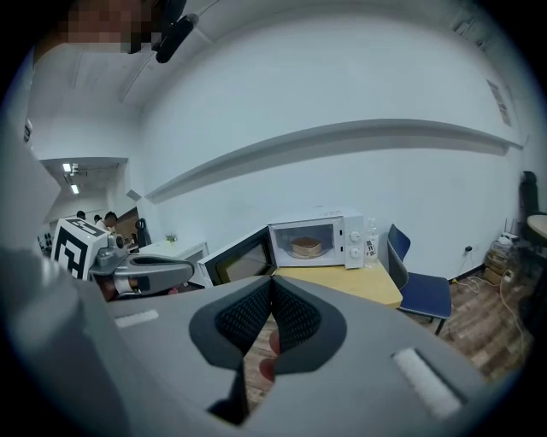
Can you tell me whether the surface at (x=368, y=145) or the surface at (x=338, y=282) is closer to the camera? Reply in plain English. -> The surface at (x=338, y=282).
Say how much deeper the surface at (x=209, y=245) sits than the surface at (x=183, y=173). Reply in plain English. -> That's about 25.4 cm.
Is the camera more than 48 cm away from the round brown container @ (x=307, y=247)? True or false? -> True.
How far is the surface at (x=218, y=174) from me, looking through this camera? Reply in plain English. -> Around 116.4 cm.
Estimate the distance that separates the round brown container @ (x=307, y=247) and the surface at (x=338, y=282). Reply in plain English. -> Roughly 22.2 cm.
